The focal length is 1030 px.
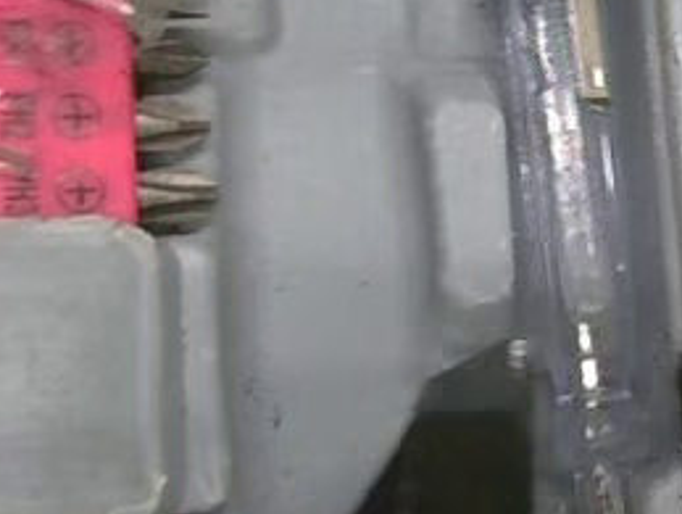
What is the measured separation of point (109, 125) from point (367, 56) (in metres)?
0.030

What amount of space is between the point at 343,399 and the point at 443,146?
32mm

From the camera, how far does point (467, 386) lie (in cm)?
9.3

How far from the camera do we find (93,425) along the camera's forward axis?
10.7cm

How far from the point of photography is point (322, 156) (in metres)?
0.121

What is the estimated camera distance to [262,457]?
0.115 metres

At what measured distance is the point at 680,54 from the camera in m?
0.121

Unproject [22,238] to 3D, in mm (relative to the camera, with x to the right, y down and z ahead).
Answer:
(-31, -2, 108)

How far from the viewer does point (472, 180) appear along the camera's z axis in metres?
0.122

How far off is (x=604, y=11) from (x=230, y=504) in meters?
0.073

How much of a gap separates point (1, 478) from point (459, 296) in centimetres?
5.1

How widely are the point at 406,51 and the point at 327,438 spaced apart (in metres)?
0.046

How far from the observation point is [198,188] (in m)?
0.116

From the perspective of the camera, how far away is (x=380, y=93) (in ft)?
0.404

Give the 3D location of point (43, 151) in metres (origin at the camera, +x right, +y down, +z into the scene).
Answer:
(-0.029, -0.010, 0.111)

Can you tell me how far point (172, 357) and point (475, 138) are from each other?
0.043m

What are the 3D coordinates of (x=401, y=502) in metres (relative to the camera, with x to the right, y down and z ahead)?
(0.004, 0.018, 0.075)

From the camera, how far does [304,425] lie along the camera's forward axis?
116mm
